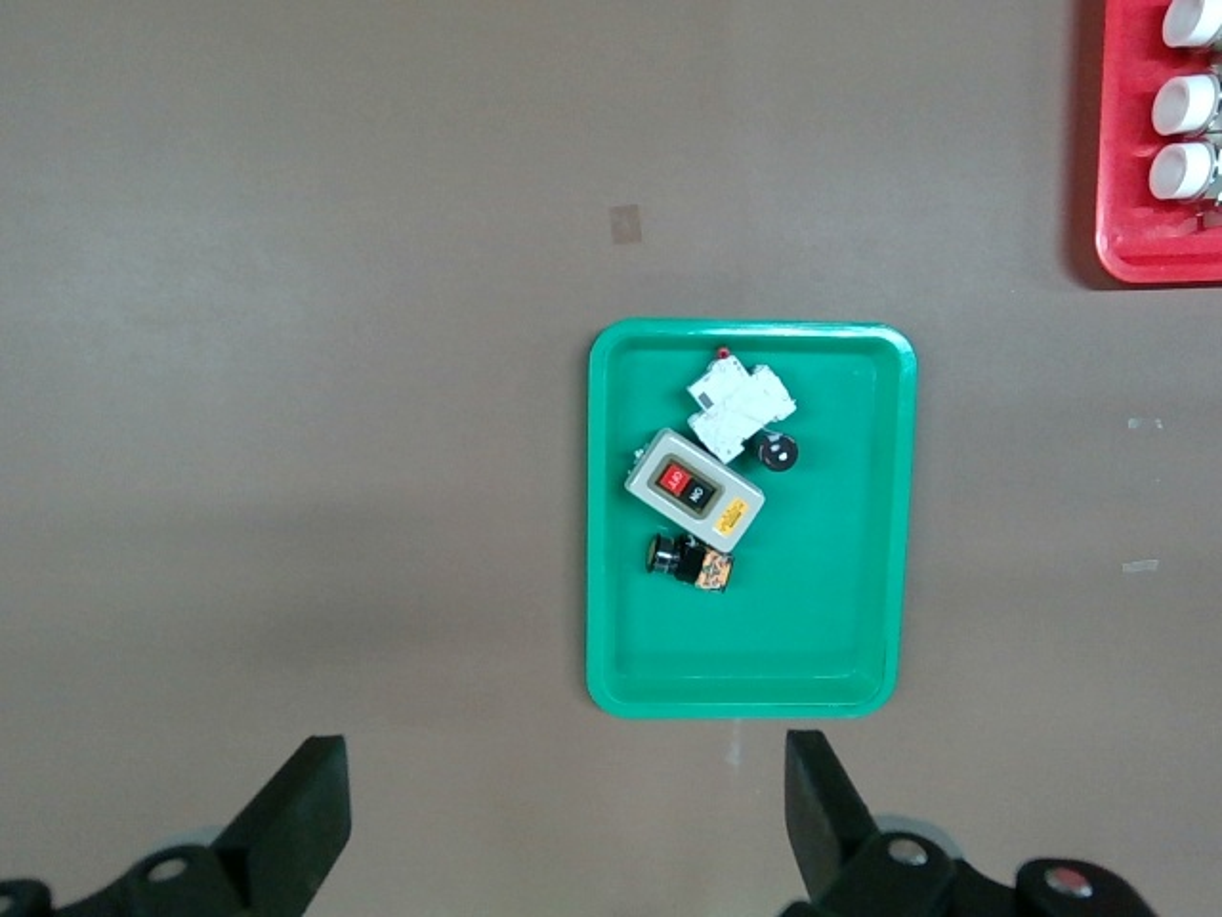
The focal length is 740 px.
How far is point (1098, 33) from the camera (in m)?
0.587
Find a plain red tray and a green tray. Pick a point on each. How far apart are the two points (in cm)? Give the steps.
Plain red tray: pixel (1152, 239), depth ≈ 60.7 cm
Green tray: pixel (799, 640), depth ≈ 64.2 cm
Offset in the image plane ≈ 44.3 cm
Depth offset = 64.2 - 60.7 = 3.5 cm
Straight-line distance = √(offset in the image plane² + depth offset²) = √(44.3² + 3.5²) = 44.4 cm
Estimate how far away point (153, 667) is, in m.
0.631
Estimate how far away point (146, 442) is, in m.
0.606
